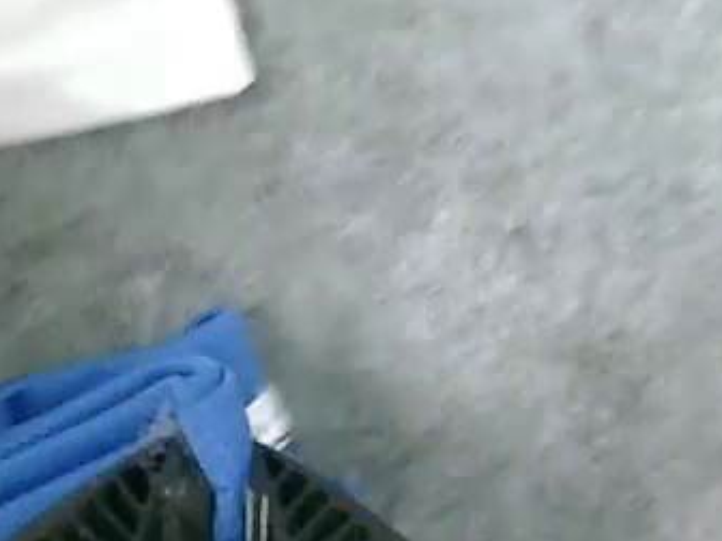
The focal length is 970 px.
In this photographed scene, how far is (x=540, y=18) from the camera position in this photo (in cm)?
19.6

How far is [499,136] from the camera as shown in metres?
0.20

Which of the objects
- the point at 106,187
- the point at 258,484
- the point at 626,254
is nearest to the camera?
the point at 258,484

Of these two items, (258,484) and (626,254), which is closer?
(258,484)

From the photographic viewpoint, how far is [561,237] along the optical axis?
20.1 cm

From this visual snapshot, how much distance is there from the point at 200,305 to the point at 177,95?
0.132 ft

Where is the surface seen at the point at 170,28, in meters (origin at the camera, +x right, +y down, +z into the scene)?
(-0.032, -0.040, 0.162)

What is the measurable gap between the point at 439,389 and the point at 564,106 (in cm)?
6.2

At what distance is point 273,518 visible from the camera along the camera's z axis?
4.54 inches

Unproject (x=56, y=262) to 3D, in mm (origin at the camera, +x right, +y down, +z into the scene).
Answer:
(-56, -1, 176)

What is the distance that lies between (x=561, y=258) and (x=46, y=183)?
4.05 inches

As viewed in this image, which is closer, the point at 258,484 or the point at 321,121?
the point at 258,484

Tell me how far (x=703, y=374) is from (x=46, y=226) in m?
0.14

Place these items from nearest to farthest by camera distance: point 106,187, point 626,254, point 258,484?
point 258,484
point 106,187
point 626,254

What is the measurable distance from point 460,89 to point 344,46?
0.03 meters

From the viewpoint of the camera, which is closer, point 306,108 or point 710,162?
point 306,108

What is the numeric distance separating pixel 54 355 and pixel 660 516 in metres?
0.13

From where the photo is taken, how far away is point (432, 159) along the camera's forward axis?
7.60 inches

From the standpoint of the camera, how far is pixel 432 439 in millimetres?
197

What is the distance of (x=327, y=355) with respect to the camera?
19.0 centimetres

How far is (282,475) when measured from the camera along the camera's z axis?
12.4 centimetres

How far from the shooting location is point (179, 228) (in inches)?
7.15

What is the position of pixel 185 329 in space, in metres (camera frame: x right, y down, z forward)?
(-0.033, 0.011, 0.182)
